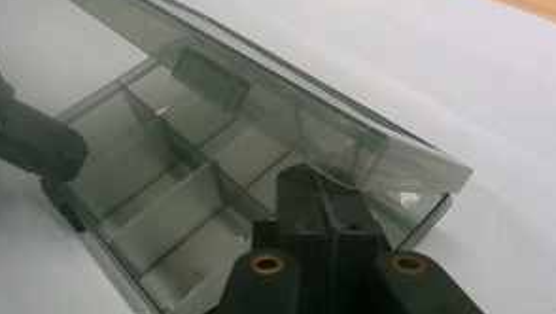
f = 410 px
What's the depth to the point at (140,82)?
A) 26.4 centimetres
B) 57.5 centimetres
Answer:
A
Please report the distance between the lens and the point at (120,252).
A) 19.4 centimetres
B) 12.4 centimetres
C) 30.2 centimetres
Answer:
A
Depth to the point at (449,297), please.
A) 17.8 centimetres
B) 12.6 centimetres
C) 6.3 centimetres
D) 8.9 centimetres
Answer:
C
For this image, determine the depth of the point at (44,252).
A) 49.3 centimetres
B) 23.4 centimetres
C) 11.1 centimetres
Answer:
B
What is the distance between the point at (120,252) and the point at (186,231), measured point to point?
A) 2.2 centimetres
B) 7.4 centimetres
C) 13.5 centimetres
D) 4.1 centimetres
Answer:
D
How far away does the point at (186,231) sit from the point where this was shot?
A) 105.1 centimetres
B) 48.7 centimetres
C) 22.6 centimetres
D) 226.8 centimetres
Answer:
C
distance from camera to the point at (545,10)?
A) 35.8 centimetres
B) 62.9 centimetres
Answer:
A
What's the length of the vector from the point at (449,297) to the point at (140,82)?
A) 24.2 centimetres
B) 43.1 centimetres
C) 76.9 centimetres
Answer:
A
